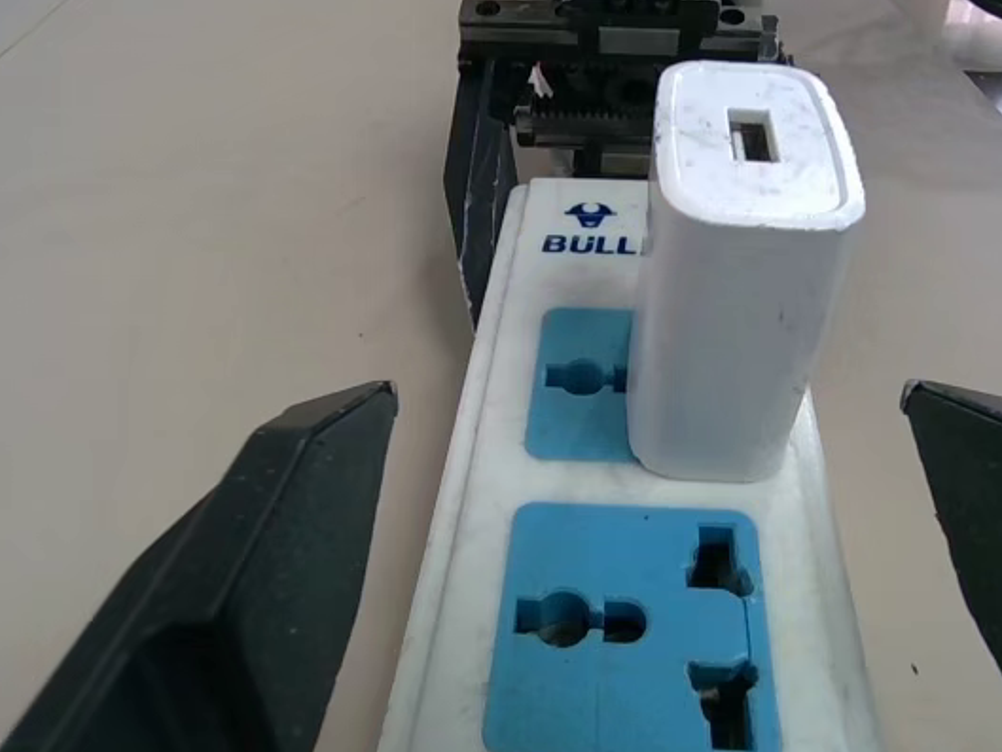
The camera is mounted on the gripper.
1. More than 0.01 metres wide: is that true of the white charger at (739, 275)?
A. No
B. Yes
B
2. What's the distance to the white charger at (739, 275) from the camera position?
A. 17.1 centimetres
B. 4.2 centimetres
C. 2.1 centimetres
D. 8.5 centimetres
D
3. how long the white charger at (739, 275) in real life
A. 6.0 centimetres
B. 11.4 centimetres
A
